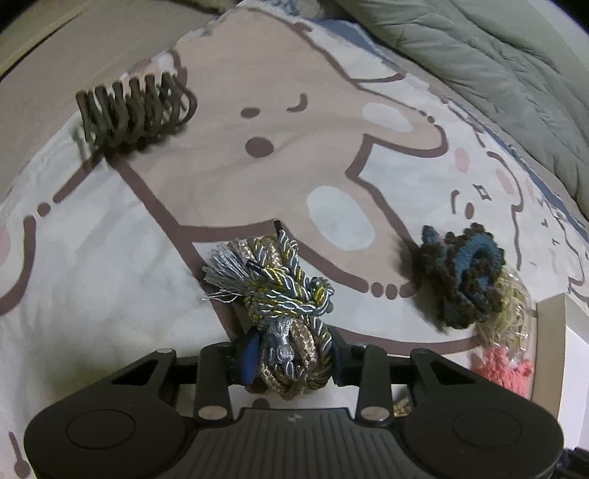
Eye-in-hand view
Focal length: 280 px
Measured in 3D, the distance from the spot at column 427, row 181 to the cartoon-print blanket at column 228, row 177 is 20.5 cm.
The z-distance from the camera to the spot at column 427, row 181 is 26.2 cm.
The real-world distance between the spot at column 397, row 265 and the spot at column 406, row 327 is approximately 5.2 cm.
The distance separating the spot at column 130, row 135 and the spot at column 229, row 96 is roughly 11.6 cm.
